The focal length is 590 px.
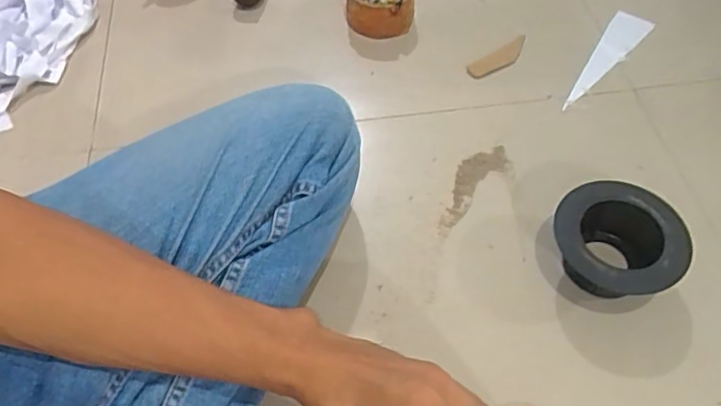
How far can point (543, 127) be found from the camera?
0.64 metres

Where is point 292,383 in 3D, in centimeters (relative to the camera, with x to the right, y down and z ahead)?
(-4.2, 11.2, 36.4)

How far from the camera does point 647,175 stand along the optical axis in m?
0.60

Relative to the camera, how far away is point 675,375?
483 mm

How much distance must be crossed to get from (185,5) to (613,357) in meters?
0.65

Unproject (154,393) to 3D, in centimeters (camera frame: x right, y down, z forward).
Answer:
(-14.0, 12.9, 39.4)

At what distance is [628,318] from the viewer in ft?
1.68

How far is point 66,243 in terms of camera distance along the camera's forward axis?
338 mm

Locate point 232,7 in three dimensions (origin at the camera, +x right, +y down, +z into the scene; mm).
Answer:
(-164, -251, 756)

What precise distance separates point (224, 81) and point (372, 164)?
8.89 inches

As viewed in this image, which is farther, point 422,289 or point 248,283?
point 422,289

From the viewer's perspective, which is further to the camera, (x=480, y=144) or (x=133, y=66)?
(x=133, y=66)

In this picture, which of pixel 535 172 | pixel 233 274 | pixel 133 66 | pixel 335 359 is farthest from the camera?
pixel 133 66

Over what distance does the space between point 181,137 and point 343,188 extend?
0.452ft

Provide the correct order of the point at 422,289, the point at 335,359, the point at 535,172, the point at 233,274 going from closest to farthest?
1. the point at 335,359
2. the point at 233,274
3. the point at 422,289
4. the point at 535,172

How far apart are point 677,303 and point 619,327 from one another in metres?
0.06

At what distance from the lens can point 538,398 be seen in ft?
1.55

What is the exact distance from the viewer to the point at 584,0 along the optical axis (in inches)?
29.77

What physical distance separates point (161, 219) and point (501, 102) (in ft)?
1.33

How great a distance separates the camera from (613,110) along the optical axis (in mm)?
655

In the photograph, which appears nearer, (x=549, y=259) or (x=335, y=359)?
(x=335, y=359)

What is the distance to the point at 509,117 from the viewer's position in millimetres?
647

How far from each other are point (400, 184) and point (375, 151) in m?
0.05
